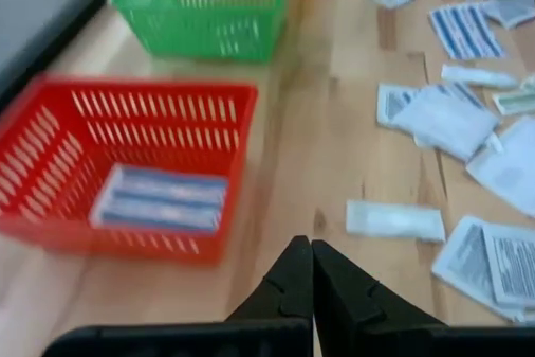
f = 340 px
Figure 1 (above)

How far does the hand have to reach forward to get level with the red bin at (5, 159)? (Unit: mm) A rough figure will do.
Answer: approx. 101 mm
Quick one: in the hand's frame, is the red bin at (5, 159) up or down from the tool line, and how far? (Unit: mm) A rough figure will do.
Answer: 5 mm up
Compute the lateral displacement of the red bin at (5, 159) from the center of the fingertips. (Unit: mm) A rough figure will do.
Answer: 177 mm to the left
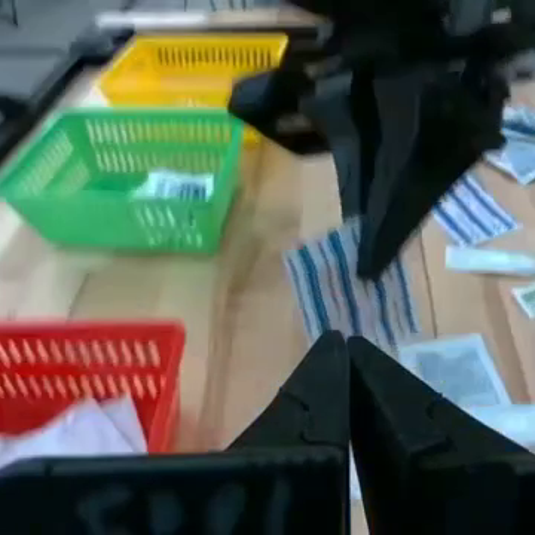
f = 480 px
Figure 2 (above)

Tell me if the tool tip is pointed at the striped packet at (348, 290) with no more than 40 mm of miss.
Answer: yep
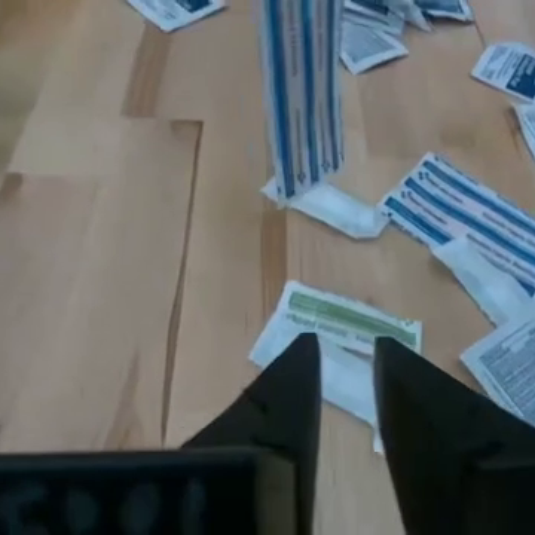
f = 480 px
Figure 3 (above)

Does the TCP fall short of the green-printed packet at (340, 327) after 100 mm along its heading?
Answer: nope
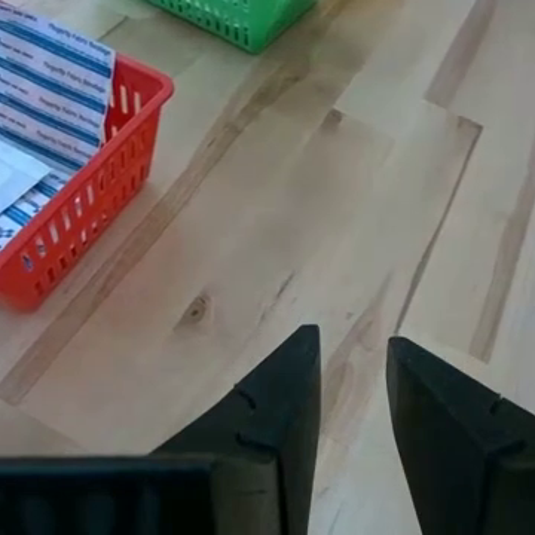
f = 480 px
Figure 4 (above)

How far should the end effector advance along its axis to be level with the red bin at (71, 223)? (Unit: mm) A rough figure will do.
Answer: approx. 84 mm
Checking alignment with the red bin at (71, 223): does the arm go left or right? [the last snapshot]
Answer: left
